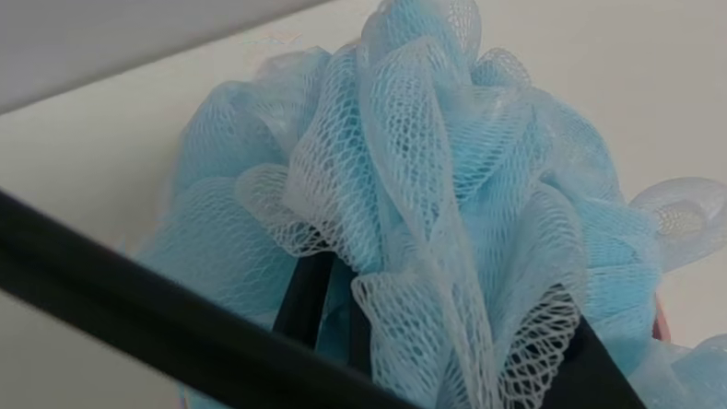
Estimate the distance from the camera to point (64, 42).
[1] 41 cm
[2] 59 cm
[3] 28 cm
-> 3
Estimate the distance from the camera to point (32, 320).
[1] 28 cm
[2] 43 cm
-> 1
Estimate the distance from the camera to point (532, 51).
[1] 59 cm
[2] 119 cm
[3] 29 cm
-> 3
Estimate the distance from the camera to point (154, 70).
[1] 65 cm
[2] 31 cm
[3] 45 cm
-> 2
Estimate the distance from the camera to point (713, 162).
[1] 26 cm
[2] 13 cm
-> 1
